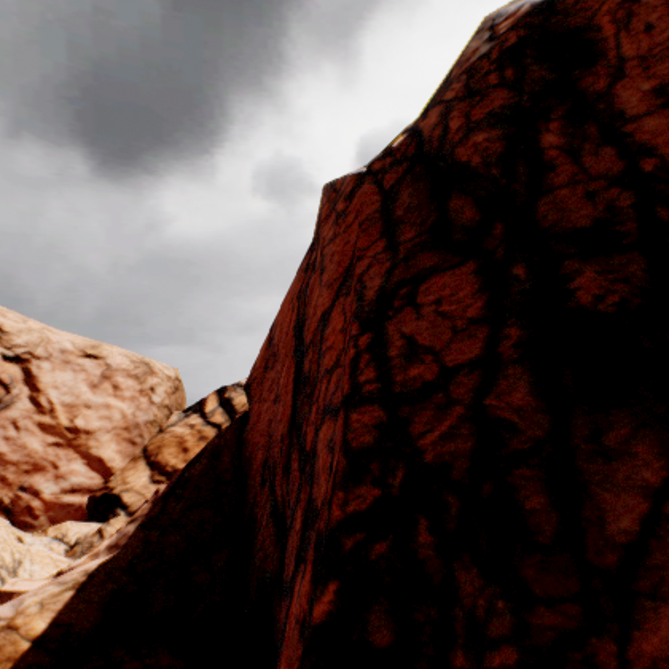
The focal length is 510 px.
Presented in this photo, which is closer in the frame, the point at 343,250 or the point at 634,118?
the point at 634,118

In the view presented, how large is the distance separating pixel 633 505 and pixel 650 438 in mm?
785

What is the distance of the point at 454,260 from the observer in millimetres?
6882

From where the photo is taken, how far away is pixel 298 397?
912 centimetres

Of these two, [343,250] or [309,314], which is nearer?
[343,250]

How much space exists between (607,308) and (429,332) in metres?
1.79

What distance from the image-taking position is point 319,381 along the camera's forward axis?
783cm

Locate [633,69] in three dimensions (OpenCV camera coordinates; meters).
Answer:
(3.64, -3.21, 7.17)

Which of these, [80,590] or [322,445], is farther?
[80,590]

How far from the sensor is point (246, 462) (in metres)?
12.2

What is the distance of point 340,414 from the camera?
639 cm

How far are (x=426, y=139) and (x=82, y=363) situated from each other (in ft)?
123

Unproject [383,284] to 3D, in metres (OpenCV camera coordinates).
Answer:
(0.63, -0.64, 7.24)

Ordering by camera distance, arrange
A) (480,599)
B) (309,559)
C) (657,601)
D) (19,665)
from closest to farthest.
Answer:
(657,601) < (480,599) < (309,559) < (19,665)

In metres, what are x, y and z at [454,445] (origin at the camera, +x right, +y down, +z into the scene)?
(1.16, 1.12, 5.07)

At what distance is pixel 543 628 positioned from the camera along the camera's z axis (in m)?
3.96

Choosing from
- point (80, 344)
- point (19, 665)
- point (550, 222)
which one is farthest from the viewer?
point (80, 344)

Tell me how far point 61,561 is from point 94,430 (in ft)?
42.3

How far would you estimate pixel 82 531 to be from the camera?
95.1 feet

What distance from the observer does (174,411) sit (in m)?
43.0

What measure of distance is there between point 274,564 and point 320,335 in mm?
4279

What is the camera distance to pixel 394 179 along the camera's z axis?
8942mm

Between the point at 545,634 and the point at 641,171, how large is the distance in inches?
194
